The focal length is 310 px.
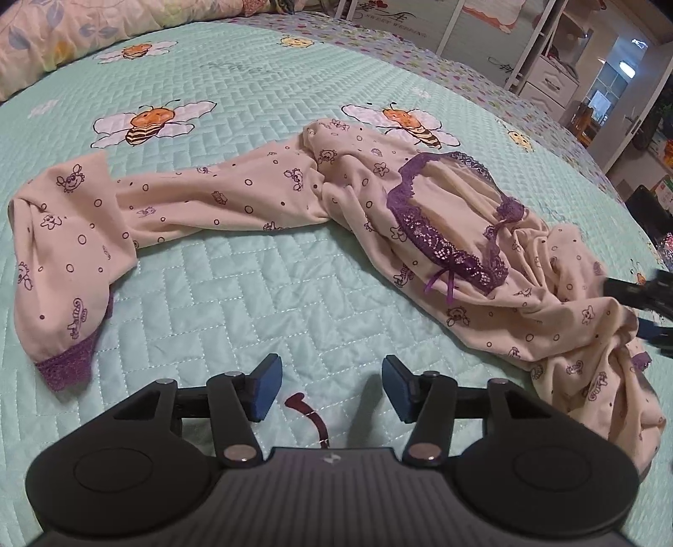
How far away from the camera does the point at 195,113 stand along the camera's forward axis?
28.1 centimetres

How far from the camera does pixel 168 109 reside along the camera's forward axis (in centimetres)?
28.0

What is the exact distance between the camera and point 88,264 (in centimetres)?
11.9

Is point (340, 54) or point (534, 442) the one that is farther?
point (340, 54)

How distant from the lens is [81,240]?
0.12 meters

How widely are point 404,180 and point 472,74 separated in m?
1.19

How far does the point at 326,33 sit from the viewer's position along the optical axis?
29.44 inches

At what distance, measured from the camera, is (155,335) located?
144mm

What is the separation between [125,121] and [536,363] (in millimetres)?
443

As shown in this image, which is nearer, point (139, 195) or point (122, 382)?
point (122, 382)

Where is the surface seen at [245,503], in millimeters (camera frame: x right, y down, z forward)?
(-16, 39, 45)

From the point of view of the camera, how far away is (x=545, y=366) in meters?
0.17

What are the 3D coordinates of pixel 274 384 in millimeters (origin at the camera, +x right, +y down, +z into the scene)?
(-24, 41, 123)

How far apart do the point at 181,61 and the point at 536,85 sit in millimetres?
2231

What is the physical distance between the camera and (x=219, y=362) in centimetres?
14.6

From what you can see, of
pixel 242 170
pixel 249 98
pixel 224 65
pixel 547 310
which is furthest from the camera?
pixel 224 65

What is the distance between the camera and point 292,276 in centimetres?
18.7

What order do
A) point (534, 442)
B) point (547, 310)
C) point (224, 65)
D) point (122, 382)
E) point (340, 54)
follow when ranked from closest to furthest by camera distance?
point (534, 442), point (122, 382), point (547, 310), point (224, 65), point (340, 54)

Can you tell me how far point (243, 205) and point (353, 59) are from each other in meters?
0.59

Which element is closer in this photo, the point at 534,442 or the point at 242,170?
the point at 534,442

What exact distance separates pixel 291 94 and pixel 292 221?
0.843ft

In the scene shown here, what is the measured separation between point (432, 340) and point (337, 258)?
0.264 feet

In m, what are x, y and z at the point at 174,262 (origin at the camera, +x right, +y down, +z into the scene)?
(-0.095, -0.014, 0.172)
